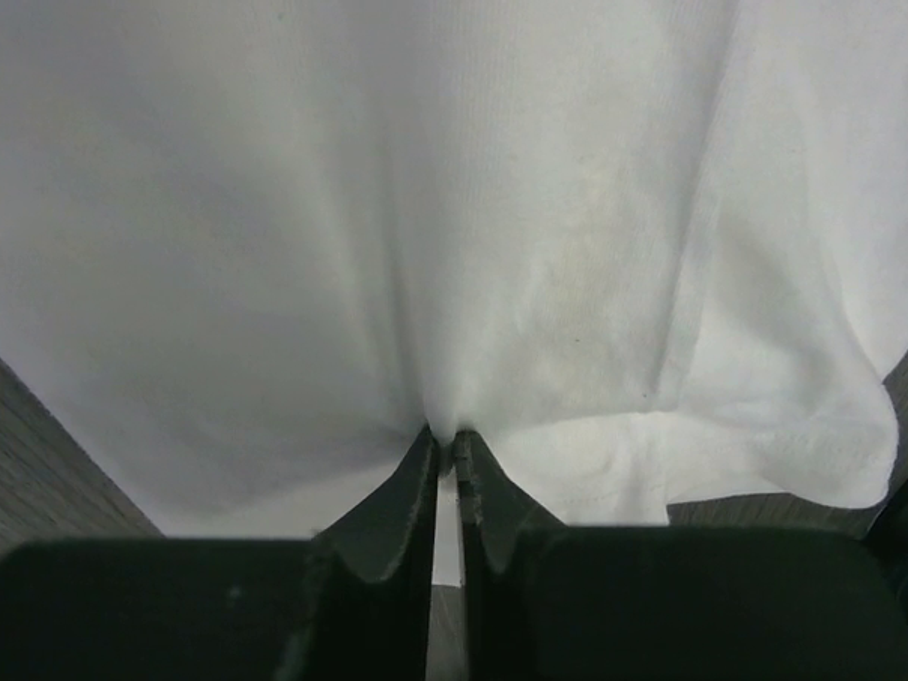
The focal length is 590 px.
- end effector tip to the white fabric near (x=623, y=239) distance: 2.5 inches
